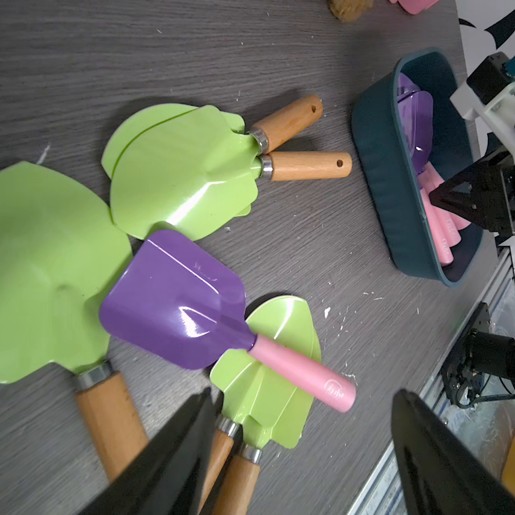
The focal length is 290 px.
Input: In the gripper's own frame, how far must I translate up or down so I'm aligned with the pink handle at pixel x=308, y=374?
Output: Down 9.8 cm.
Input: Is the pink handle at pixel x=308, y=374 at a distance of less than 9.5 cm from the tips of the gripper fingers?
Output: No.
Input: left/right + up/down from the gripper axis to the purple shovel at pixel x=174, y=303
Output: Left 7.9 cm, then down 2.6 cm.
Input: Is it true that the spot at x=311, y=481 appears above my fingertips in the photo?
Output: No.
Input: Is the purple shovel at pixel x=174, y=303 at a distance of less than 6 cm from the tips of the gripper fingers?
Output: No.
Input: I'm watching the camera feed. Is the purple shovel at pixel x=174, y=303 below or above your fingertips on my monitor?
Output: Above.
